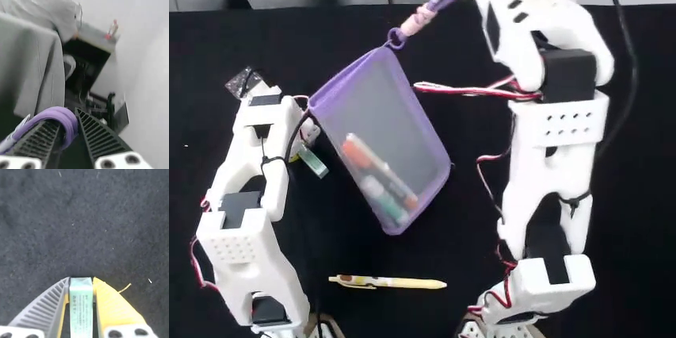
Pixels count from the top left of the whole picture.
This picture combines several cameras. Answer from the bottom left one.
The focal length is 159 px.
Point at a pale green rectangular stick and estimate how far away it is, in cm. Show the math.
Pixel: (80, 309)
Opposite edges: (69, 308), (92, 307)
Size in the image = sqrt((92 - 69)^2 + (308 - 307)^2) = 23 px
True size: about 1.8 cm
Distance = focal length * true size / size in the image = 159 * 1.8 / 23 = 12.4 cm
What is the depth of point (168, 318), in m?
0.172
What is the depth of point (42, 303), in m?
0.100
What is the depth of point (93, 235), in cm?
14.4
